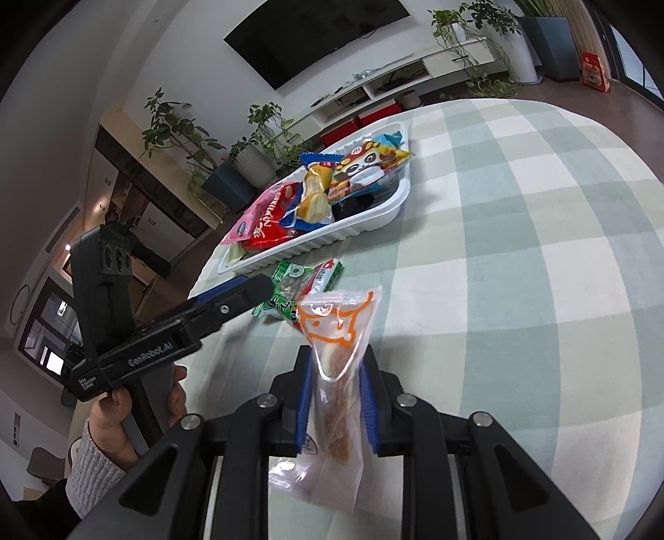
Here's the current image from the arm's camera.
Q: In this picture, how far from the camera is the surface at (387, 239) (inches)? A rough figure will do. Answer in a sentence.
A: Along the camera's viewing axis, the surface at (387, 239) is 8 in out.
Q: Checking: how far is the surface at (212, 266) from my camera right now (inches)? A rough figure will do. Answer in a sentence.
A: The image puts the surface at (212, 266) at a depth of 17 in.
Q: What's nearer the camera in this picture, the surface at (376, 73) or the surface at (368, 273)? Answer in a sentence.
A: Between the surface at (376, 73) and the surface at (368, 273), the lens is nearest to the surface at (368, 273).
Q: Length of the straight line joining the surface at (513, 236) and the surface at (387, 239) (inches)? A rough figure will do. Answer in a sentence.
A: The actual distance between the surface at (513, 236) and the surface at (387, 239) is close to 4 in.
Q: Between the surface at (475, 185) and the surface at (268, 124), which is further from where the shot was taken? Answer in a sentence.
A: Of the pair the surface at (268, 124) and the surface at (475, 185), the one farther out is the surface at (268, 124).
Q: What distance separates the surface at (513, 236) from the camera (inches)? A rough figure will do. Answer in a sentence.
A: Looking through the camera, the surface at (513, 236) is about 5 in away.
